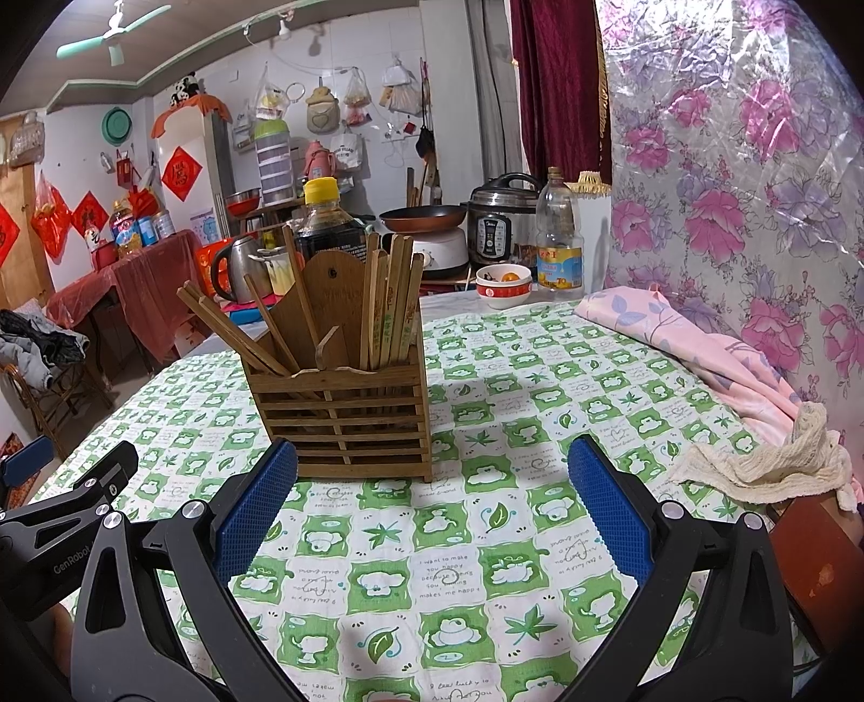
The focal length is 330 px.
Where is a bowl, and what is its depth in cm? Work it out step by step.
Location: (502, 296)
Opposite edges: (476, 286), (531, 286)
Size in pixels = 531 - 476 = 55 px
Physical size ≈ 11.1 cm
Depth = focal length × physical size / size in pixels = 330 × 11.1 / 55 = 66.6 cm
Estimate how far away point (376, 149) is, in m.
2.046
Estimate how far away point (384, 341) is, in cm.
21.6
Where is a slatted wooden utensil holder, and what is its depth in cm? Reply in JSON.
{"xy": [373, 427], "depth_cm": 26.0}
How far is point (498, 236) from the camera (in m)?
0.841
